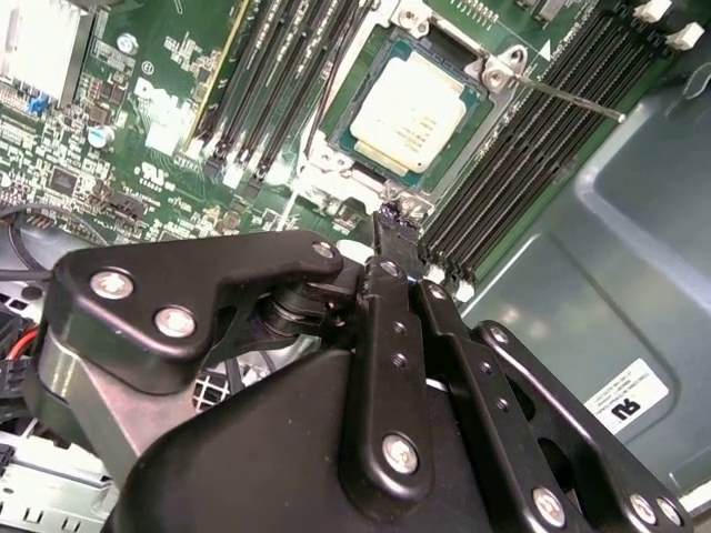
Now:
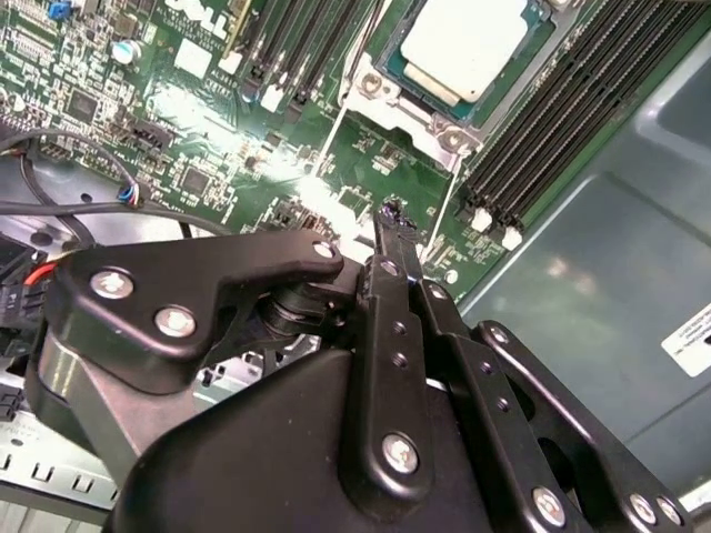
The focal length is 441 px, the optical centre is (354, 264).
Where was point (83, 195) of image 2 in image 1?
hidden
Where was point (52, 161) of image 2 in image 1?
[38, 229]
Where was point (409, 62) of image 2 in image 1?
[359, 140]
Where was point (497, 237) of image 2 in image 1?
[451, 290]
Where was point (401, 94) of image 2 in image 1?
[354, 167]
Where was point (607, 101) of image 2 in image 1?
[547, 167]
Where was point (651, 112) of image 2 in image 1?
[588, 177]
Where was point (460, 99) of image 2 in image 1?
[408, 170]
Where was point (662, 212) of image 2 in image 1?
[589, 280]
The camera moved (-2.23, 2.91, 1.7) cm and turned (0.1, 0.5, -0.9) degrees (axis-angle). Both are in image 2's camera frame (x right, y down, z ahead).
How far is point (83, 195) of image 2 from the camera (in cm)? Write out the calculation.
Match in image 1: hidden, so can't triangulate
Depth ≈ 23.9 cm
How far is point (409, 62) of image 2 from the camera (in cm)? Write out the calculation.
Match in image 1: (359, 140)
Lens distortion: small
Without the rotation = (359, 140) rotated by (-0.1, -0.5, 0.9) degrees = (357, 141)
Disparity in y = 141 - 62 = 79 px
Pixels from centre = 141 - 264 = -123 px
Depth = (focal length · move down - pixels from centre · move ahead) / disparity = (441 · 2.91 - (-123) · 1.7) / 79 = (1283.31 - (-209.1)) / 79 = 1492.41 / 79 = 18.9 cm
